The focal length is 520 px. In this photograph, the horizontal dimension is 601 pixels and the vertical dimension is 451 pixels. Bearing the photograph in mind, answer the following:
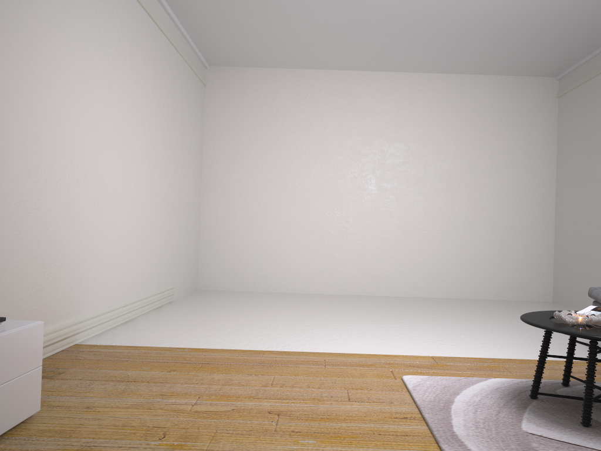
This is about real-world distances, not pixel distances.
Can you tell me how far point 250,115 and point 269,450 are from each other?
6.01m

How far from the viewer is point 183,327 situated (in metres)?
4.57

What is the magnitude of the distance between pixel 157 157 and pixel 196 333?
2.09m

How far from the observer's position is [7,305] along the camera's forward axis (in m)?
2.92

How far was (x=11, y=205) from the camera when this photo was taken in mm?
2924

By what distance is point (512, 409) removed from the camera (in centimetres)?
258

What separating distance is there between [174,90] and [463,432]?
5.00 meters

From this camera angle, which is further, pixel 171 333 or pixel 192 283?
pixel 192 283

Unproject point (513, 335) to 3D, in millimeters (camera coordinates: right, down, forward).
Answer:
(1741, 990, 4700)

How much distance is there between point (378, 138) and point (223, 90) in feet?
7.65

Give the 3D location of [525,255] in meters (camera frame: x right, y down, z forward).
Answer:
(2.92, 0.42, 7.42)

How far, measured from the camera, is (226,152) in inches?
293

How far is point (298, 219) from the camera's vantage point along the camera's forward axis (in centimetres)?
744

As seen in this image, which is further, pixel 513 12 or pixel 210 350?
pixel 513 12

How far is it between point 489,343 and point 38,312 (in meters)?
3.37

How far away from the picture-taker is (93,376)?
295cm

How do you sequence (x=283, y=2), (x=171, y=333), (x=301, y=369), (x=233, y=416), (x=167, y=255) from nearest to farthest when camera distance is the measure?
(x=233, y=416) → (x=301, y=369) → (x=171, y=333) → (x=283, y=2) → (x=167, y=255)

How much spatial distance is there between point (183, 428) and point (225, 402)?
14.4 inches

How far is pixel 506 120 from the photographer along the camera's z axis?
7454mm

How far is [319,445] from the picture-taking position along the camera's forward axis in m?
2.10

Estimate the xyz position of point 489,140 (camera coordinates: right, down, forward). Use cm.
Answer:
(240, -123, 745)

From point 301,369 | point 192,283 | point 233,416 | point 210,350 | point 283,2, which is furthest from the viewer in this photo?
point 192,283
